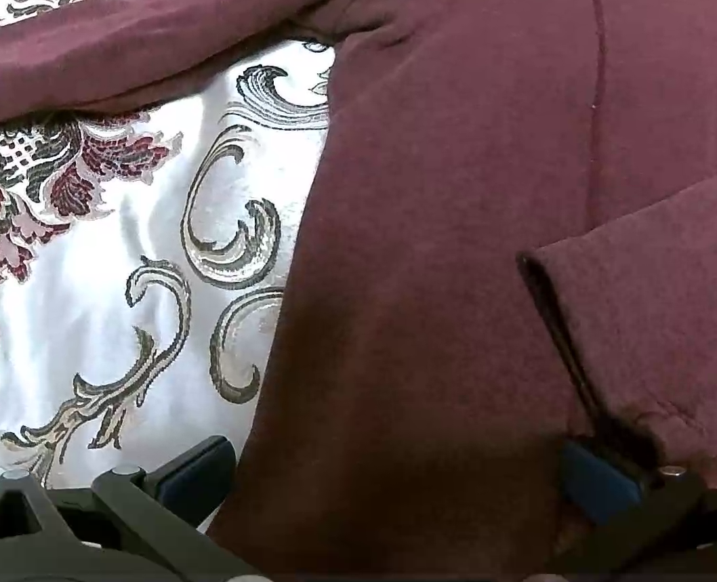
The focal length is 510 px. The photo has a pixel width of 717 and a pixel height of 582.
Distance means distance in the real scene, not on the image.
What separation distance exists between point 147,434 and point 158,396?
0.015 m

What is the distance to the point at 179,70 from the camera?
0.209 meters

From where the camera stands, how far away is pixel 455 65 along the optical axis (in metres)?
0.200

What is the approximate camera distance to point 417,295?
0.157m

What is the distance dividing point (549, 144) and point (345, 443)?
131mm

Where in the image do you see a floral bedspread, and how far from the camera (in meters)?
[53, 274], 0.185 meters

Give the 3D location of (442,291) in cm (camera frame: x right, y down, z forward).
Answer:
(2.6, 0.0, 15.7)

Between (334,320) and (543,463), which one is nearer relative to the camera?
(543,463)

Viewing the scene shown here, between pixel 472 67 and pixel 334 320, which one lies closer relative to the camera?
pixel 334 320

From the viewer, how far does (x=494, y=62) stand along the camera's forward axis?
0.197m

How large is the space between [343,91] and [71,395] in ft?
0.553

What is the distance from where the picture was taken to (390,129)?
0.629 ft

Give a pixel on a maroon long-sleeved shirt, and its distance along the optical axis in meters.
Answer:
(461,158), 0.179 meters

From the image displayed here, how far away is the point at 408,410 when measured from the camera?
143 millimetres

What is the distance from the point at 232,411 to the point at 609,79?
0.665 feet

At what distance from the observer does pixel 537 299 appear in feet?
0.503

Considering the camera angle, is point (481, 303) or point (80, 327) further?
point (80, 327)

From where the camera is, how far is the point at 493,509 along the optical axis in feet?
0.428

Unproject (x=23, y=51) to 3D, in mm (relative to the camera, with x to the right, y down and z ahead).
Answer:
(-163, -116, 183)
